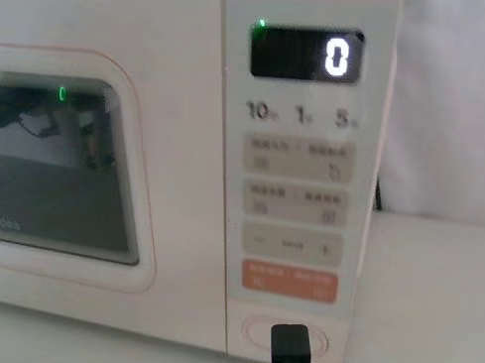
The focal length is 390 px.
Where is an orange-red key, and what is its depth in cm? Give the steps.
Location: (289, 281)
Edge pixels: (242, 271), (337, 289)
Size in pixels = √((337 − 242)² + (289 − 271)²) = 97 px
True size ≈ 5.9 cm
Depth = focal length × true size / size in pixels = 390 × 5.9 / 97 = 23.7 cm
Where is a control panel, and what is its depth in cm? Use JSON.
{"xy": [295, 174], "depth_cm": 20.8}
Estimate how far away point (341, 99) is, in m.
0.186
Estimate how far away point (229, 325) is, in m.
0.268
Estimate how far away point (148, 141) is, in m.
0.221
